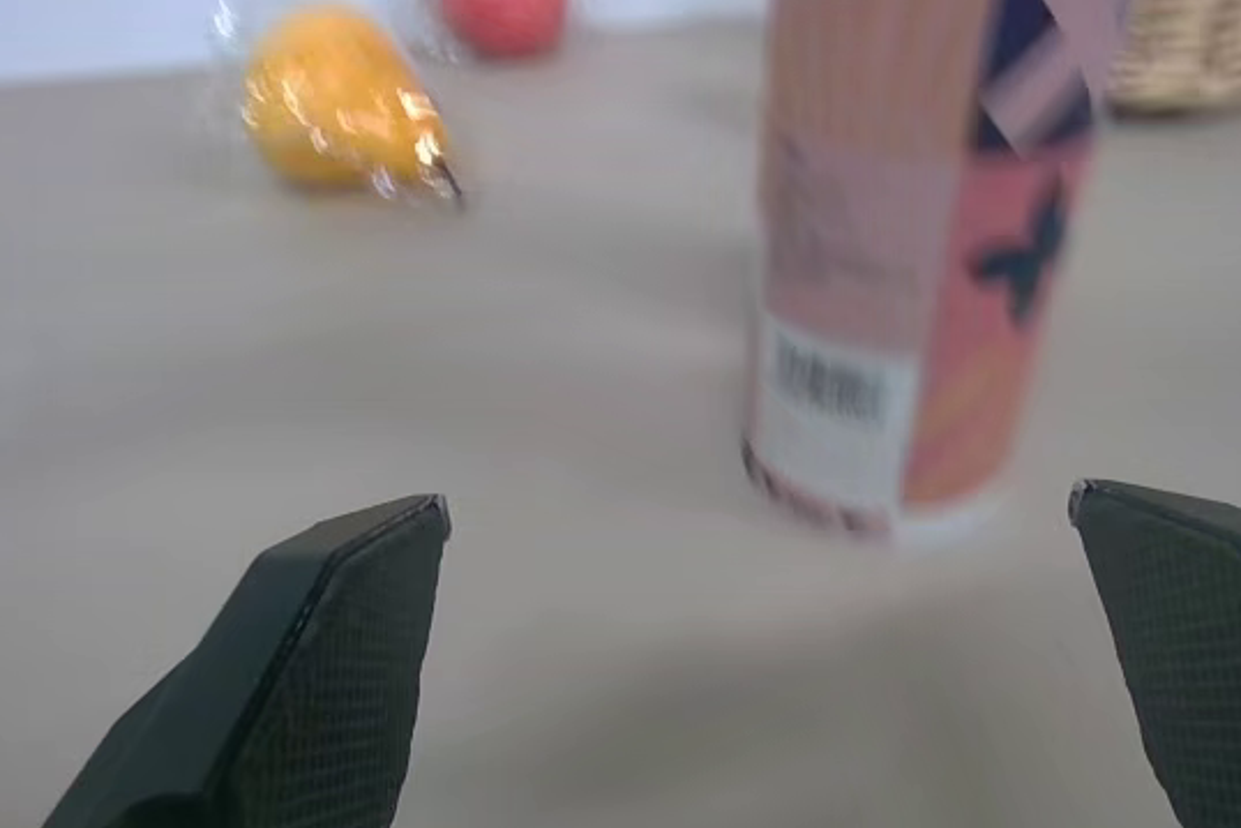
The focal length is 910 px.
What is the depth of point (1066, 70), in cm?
14.3
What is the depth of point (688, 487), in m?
0.220
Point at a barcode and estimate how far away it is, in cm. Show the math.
Pixel: (813, 379)
Opposite edges: (775, 363), (885, 406)
Apparent size = √((885 - 775)² + (406 - 363)²) = 118 px
True size ≈ 2.4 cm
Depth = focal length · true size / apparent size = 910 · 2.4 / 118 = 18.5 cm
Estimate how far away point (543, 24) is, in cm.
51.7
